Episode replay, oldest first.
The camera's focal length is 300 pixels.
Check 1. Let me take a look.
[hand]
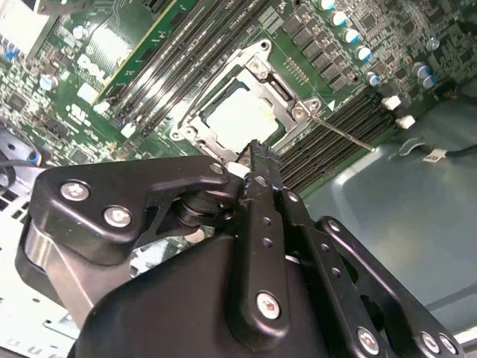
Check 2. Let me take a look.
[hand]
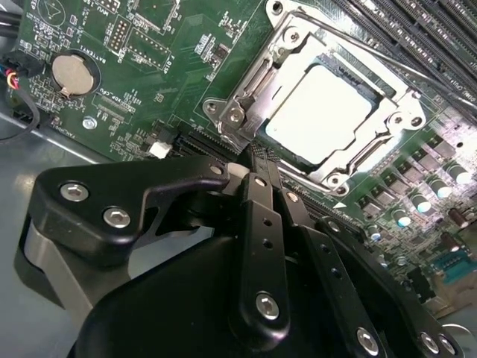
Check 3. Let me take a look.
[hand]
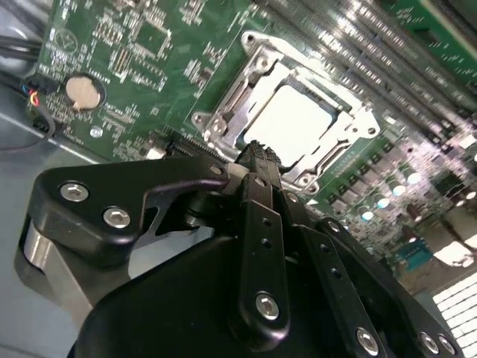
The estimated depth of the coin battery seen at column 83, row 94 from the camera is 17.5 centimetres.
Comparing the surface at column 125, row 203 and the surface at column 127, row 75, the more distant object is the surface at column 127, row 75.
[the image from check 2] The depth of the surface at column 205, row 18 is 13.4 centimetres.
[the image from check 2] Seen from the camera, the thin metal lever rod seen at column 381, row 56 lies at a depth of 13.8 centimetres.
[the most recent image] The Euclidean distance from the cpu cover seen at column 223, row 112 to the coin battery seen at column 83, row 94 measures 8.4 centimetres.
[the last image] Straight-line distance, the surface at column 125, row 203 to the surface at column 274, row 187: 6.9 centimetres.
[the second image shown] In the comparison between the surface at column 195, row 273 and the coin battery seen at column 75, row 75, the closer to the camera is the surface at column 195, row 273.
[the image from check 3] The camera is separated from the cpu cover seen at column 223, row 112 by 17.7 centimetres.
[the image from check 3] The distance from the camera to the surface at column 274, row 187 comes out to 12.8 centimetres.
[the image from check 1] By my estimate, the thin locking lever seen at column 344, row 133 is 22.9 centimetres from the camera.
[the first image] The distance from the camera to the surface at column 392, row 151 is 22.9 centimetres.
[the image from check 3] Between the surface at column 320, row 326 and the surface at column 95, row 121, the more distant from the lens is the surface at column 95, row 121.
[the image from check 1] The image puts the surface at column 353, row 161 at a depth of 24.4 centimetres.
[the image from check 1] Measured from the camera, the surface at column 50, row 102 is 22.2 centimetres away.
